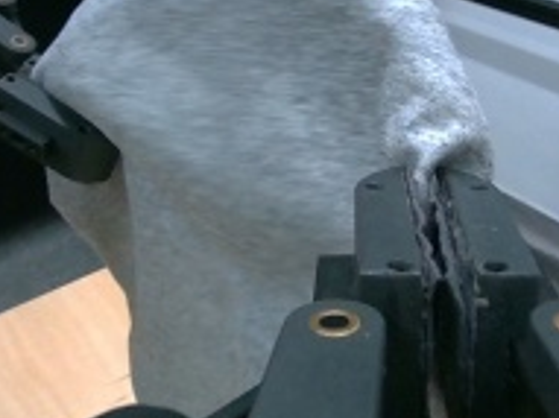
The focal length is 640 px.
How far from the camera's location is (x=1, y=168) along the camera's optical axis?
1.641 metres

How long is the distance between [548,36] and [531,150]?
0.990ft

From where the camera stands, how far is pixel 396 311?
7.8cm

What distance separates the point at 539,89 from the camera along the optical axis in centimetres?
146.1

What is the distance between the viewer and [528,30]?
4.674 feet

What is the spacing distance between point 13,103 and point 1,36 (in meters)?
0.027

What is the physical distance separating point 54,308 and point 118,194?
1.571ft

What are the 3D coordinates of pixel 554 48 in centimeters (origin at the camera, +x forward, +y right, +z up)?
(138.7, 63.7, 37.3)

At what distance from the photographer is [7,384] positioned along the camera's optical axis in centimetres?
58.4

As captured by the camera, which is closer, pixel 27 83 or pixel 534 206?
pixel 27 83

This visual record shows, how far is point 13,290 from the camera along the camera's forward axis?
5.321 feet

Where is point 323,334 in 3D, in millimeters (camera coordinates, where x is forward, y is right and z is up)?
(68, 5, -13)

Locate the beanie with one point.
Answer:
(261,124)

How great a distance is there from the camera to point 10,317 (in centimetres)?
65.2

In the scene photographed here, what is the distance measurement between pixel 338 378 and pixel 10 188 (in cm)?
175.0

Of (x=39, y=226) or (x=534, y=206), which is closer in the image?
(x=534, y=206)

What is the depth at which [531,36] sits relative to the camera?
142.6cm
